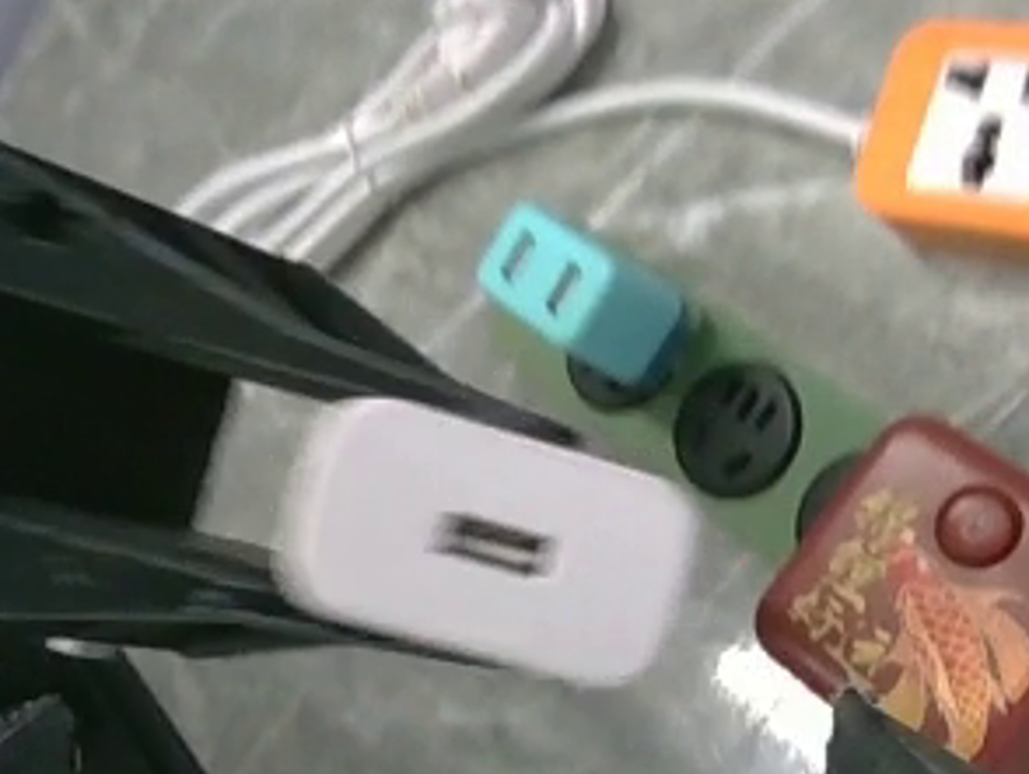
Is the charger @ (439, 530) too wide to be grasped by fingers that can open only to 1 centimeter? yes
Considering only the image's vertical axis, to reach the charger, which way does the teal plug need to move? down
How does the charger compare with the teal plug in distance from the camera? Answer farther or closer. closer
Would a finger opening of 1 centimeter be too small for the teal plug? yes
